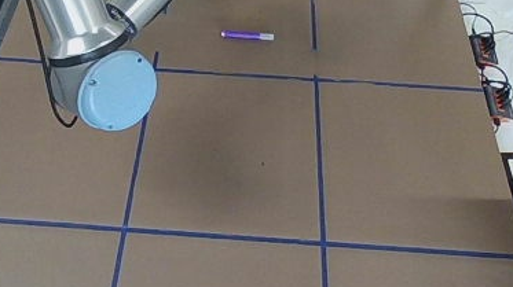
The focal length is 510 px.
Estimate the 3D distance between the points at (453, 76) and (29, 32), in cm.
107.1
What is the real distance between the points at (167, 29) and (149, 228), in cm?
53.6
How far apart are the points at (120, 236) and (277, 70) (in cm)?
53.8
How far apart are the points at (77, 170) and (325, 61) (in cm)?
64.6
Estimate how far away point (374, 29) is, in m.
1.337
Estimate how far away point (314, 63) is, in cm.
127.1
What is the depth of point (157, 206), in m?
1.052
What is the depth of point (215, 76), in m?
1.241
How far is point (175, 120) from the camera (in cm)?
117.1
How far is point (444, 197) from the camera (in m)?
1.064
